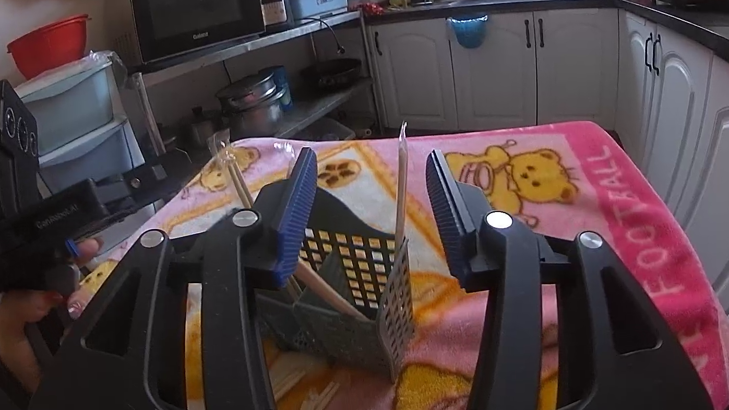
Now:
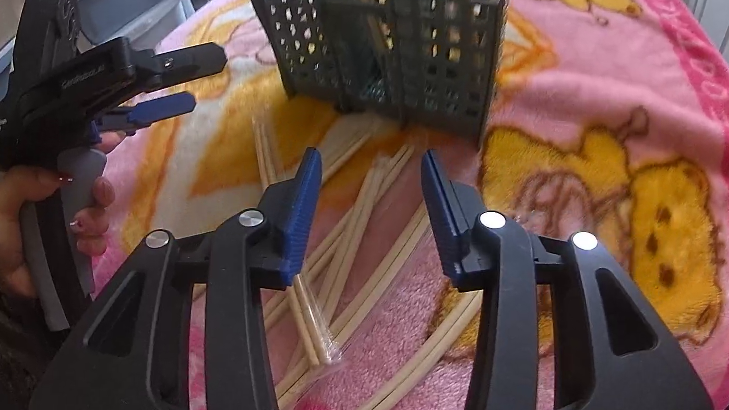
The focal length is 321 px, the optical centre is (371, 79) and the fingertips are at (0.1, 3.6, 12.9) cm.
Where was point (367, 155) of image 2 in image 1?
[302, 389]
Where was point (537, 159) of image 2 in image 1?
[444, 387]
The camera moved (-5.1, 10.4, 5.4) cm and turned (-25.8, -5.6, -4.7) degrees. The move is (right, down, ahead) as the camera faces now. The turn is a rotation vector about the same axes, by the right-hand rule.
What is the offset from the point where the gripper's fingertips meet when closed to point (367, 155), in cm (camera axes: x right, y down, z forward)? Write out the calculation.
Same point in image 1: (302, 389)
Lens distortion: too large to triangulate
Depth by eye ~ 21.9 cm
Right of the camera = (x - centre x) * depth / focal length = (367 - 371) * 21.9 / 321 = -0.3 cm
Down from the camera = (y - centre y) * depth / focal length = (155 - 79) * 21.9 / 321 = 5.2 cm
Offset = (right, down, depth) - fingertips = (-0.3, 5.2, 21.9) - (0.1, 3.6, 12.9) = (-0.4, 1.6, 9.0) cm
If I closed now, would that point be between the fingertips? no
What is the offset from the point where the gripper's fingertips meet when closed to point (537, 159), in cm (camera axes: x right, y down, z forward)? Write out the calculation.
Same point in image 1: (444, 387)
Lens distortion: too large to triangulate
Depth by eye ~ 19.2 cm
Right of the camera ~ 11.3 cm
Down from the camera ~ 5.4 cm
Offset = (right, down, depth) - fingertips = (11.3, 5.4, 19.2) - (0.1, 3.6, 12.9) = (11.2, 1.8, 6.3) cm
If I closed now, would that point be between the fingertips? no
